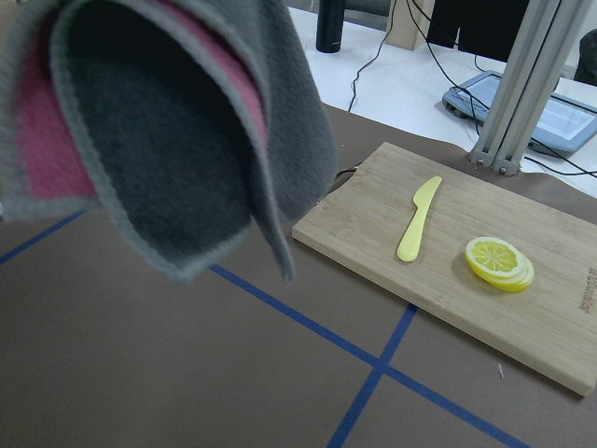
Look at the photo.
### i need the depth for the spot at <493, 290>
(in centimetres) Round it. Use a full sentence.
Relative to the camera, the spot at <493, 290> sits at a depth of 45 cm.

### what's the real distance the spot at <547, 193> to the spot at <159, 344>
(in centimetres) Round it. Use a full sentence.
The actual distance between the spot at <547, 193> and the spot at <159, 344> is close to 53 cm.

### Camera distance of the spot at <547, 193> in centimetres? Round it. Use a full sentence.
The camera sees the spot at <547, 193> at a depth of 60 cm.

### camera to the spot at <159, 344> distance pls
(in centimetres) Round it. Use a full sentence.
In this image, the depth of the spot at <159, 344> is roughly 41 cm.

